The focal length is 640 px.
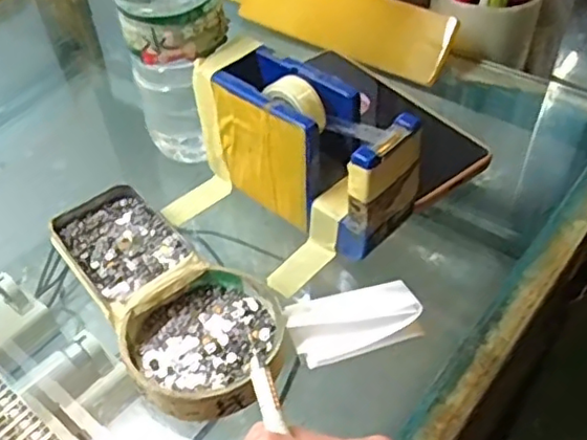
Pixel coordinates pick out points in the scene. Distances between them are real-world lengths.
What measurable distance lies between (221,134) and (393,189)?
11.4cm

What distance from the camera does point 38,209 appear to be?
2.193 feet

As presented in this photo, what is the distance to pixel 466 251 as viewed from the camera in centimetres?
60.4

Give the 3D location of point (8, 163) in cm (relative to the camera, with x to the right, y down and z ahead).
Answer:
(-32.8, -6.4, 72.8)

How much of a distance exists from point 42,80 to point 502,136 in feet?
1.918

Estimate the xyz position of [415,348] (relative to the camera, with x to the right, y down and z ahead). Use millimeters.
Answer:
(104, 110, 550)

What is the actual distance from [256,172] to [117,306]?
0.115 meters

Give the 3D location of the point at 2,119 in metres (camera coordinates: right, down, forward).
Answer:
(-0.365, -0.125, 0.796)

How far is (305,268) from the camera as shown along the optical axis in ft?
1.230

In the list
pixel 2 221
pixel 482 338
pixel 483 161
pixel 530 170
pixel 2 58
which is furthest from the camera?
pixel 2 58

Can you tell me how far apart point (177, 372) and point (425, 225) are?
0.361 metres

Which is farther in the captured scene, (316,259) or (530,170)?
(530,170)

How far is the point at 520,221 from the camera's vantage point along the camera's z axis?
1.995 ft

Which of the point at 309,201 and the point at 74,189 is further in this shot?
the point at 74,189

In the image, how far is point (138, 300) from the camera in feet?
1.097

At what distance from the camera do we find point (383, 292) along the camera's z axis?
349 mm

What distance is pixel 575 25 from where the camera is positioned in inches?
18.44

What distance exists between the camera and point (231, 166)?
407 millimetres

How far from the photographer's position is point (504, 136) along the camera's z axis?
1.773 ft

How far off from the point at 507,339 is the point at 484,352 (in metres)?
0.016

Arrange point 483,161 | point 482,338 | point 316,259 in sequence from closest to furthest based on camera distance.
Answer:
point 482,338
point 316,259
point 483,161

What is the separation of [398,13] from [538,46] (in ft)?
0.484

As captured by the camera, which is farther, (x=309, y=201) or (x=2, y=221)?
(x=2, y=221)
